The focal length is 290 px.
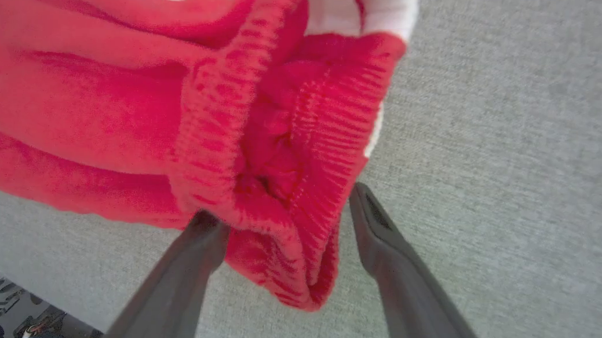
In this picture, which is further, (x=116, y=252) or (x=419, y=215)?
(x=116, y=252)

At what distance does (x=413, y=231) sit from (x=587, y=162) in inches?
2.53

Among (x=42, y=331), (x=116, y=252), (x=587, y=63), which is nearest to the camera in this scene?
(x=587, y=63)

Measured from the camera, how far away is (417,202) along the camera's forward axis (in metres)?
0.113

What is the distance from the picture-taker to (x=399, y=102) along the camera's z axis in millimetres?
112

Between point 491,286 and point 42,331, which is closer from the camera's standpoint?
point 491,286

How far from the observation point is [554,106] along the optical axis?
105mm

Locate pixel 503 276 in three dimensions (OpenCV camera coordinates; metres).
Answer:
(0.074, 0.040, 0.109)

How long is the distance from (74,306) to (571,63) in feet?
0.830

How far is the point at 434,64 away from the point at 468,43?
0.56 inches

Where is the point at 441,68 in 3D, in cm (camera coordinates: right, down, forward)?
(5.3, -3.8, 11.0)

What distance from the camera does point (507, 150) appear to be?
107 mm

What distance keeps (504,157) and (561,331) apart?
0.221ft

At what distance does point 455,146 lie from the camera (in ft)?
0.361

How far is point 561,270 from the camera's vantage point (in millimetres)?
106

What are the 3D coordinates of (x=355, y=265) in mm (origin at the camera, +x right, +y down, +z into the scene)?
(22, 40, 119)

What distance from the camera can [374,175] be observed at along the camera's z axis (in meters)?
0.115

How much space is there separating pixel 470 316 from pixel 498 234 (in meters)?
0.033

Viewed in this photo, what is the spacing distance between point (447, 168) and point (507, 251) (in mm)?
37

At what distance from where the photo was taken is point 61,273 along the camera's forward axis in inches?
5.79

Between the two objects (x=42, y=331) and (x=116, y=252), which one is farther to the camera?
(x=42, y=331)

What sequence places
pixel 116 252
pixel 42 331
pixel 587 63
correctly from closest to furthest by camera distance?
pixel 587 63, pixel 116 252, pixel 42 331

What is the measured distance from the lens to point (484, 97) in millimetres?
108
